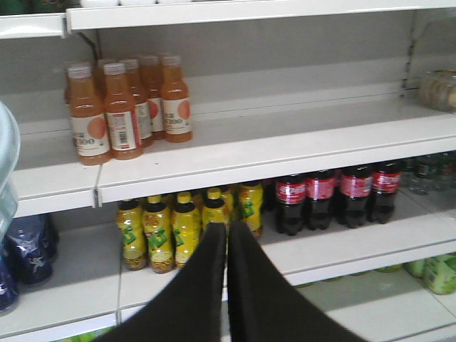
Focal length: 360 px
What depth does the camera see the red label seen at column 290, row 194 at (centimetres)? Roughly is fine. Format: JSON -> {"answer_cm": 93}
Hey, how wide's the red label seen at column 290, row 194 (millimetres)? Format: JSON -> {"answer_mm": 77}
